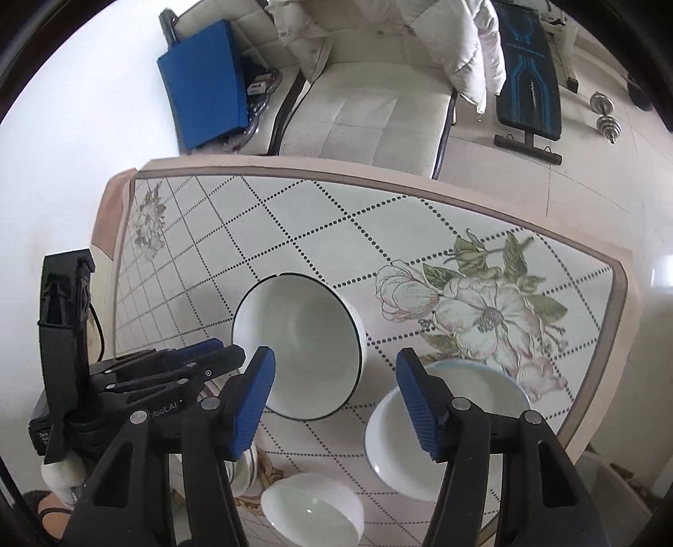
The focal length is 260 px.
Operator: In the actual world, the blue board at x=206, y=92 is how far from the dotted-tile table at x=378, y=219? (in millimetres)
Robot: 820mm
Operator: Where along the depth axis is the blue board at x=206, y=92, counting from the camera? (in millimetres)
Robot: 592mm
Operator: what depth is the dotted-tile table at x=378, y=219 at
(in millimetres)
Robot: 217mm
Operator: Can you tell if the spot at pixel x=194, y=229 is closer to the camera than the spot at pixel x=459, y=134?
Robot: Yes
